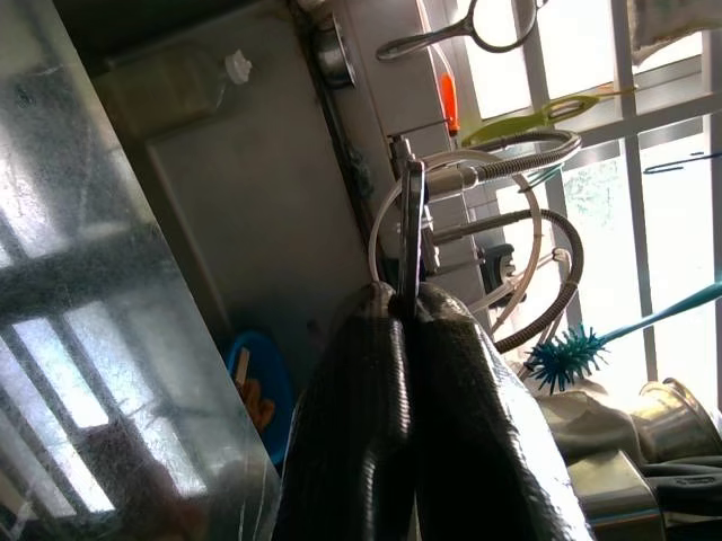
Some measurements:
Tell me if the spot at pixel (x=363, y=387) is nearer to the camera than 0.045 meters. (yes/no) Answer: No.
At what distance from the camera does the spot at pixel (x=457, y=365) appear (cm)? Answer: I'd estimate 6.5 centimeters.
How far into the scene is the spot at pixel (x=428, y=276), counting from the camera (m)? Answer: I'd say 0.608 meters.
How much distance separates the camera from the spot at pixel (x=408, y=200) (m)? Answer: 0.084 meters.
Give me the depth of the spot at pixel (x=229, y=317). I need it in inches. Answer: It's roughly 24.4 inches from the lens.
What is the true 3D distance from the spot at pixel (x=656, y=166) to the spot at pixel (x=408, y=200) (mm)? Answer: Approximately 663 millimeters.
